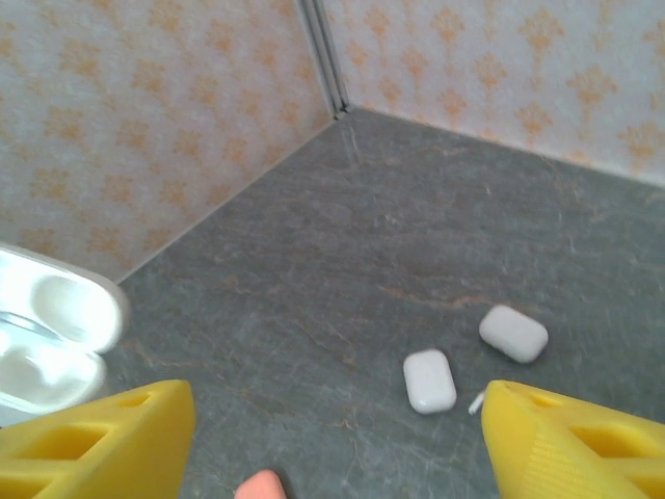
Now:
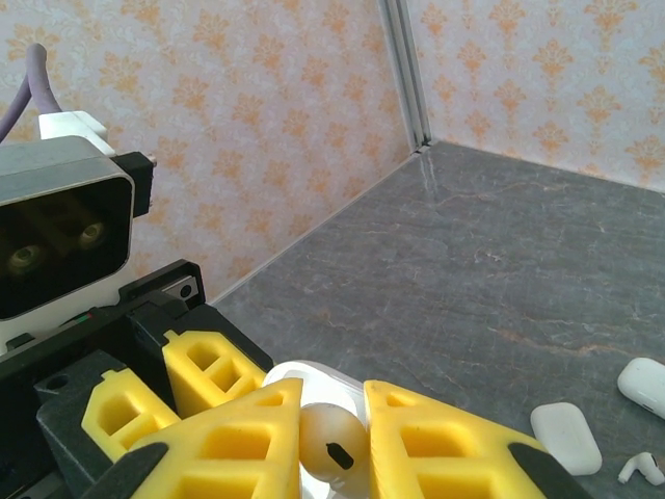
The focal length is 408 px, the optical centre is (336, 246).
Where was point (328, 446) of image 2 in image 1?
moved
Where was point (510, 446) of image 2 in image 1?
on the gripper
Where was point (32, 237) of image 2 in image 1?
moved
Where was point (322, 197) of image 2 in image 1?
[240, 165]
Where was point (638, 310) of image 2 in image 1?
[507, 264]
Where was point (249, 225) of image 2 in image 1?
[163, 196]
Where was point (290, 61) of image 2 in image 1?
[191, 25]
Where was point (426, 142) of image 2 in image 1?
[344, 109]
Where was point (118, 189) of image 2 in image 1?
moved
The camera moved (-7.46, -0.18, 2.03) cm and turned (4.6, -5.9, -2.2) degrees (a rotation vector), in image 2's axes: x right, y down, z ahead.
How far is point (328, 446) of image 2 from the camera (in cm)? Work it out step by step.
In image 1: it moved, so can't triangulate
Depth by eye ≈ 8.2 cm
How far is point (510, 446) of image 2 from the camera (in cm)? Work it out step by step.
In image 1: it moves with the camera, so can't triangulate
Depth by eye ≈ 6.2 cm
